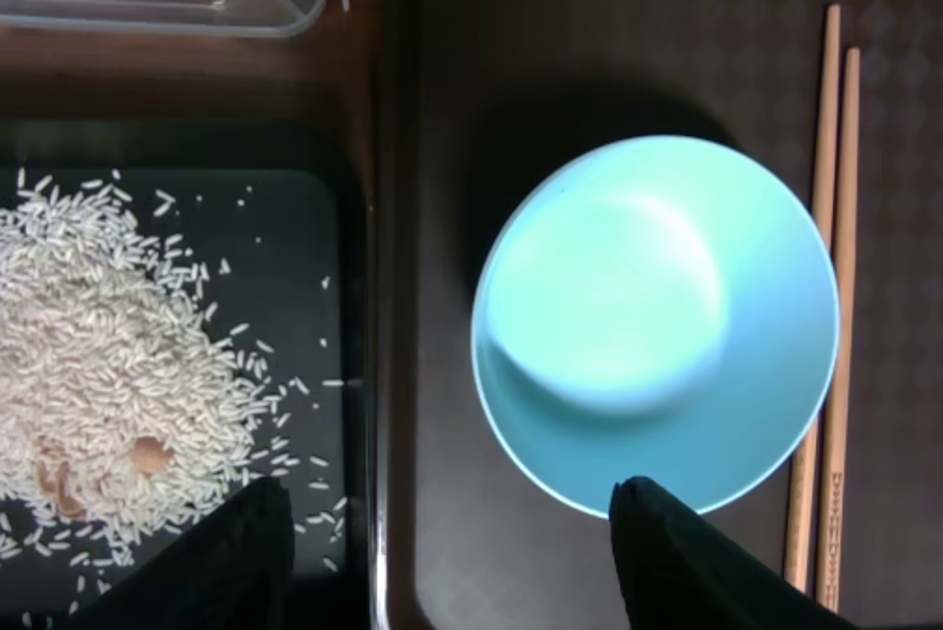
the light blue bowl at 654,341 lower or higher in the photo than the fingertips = higher
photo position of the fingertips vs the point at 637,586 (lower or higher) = higher
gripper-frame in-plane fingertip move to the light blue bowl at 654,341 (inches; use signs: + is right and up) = [3.1, -1.8]
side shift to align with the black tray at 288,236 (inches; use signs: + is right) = -2.2
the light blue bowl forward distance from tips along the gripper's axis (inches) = 5.1
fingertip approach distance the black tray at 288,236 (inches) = 5.1
